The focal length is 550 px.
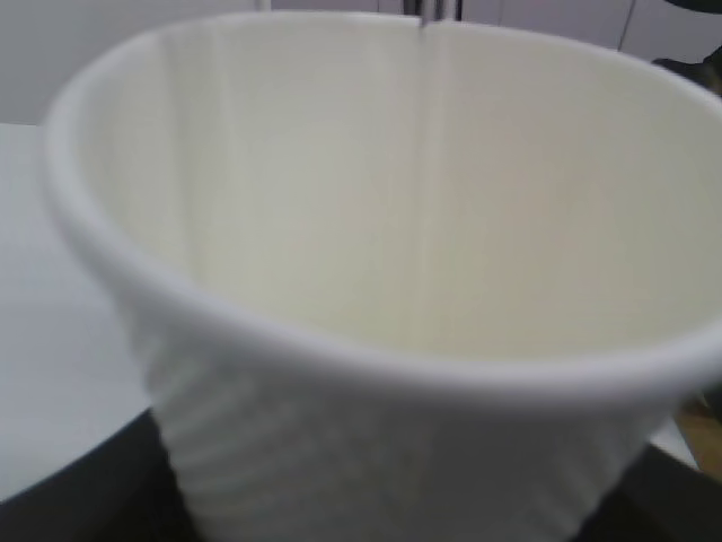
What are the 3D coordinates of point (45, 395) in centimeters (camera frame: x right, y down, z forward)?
(-15.6, 7.1, 27.7)

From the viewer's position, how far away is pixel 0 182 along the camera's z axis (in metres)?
0.448

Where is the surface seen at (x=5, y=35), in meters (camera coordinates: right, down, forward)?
(-0.396, -0.241, 0.622)

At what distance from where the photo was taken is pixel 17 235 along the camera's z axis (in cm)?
39.0

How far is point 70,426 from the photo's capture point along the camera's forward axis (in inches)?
10.37

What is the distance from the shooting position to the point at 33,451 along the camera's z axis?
250 mm

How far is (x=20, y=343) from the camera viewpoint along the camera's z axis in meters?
0.305

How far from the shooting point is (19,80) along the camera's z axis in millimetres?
639

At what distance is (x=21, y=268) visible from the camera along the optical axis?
1.178 ft

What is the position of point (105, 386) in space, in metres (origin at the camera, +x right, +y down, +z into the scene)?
(-0.130, 0.068, 0.284)

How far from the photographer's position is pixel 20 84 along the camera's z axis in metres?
0.641

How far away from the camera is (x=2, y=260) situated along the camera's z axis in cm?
36.5
